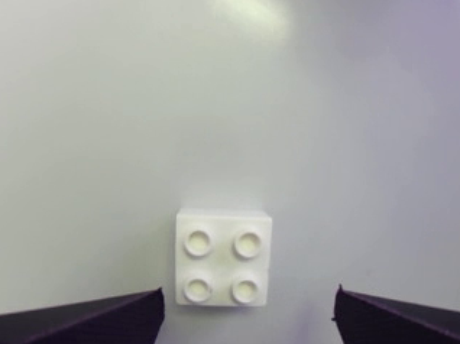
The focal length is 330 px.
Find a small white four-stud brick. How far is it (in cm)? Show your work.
Position in the image: (226, 259)
Edges: (175, 256), (269, 260)
Apparent size = sqrt((269 - 175)^2 + (260 - 256)^2) = 94 px
Physical size ≈ 3.5 cm
Distance = focal length * physical size / apparent size = 330 * 3.5 / 94 = 12.3 cm
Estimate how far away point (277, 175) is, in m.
0.125
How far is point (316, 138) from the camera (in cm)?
12.4
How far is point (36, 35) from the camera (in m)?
0.105
